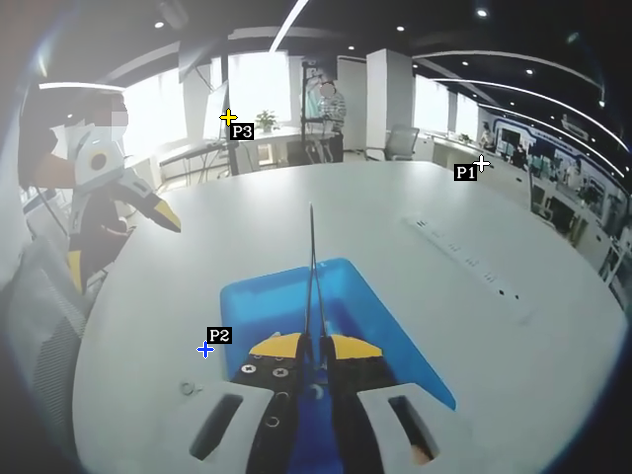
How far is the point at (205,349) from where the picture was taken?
The camera is 0.163 meters from the point at (205,349).

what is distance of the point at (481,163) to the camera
It's roughly 1.685 meters from the lens.

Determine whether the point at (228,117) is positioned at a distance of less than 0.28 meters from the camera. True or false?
false

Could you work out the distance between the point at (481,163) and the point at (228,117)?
They're about 2.451 meters apart.

